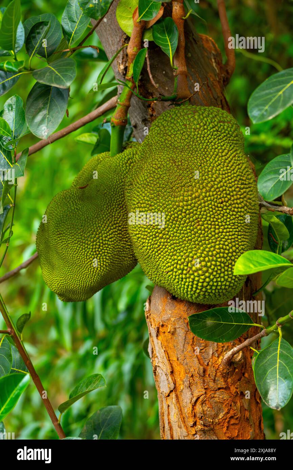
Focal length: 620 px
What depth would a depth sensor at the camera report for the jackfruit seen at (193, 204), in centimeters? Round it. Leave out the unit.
110
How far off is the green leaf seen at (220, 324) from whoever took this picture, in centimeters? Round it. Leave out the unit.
109
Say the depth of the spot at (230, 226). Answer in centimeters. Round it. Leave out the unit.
110
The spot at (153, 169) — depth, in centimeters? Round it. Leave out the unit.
117
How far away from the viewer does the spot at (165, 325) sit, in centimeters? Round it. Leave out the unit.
121
